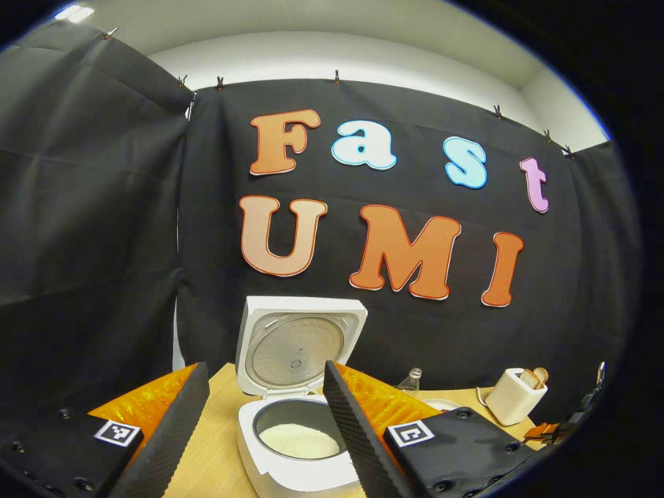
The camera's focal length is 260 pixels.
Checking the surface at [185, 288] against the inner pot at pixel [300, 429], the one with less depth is the inner pot at pixel [300, 429].
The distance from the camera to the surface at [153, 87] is 598 mm.
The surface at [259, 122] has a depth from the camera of 864 mm.
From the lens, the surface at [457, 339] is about 809 mm away.
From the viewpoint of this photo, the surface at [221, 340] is 918 mm away.
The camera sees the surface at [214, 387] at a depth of 589 mm.
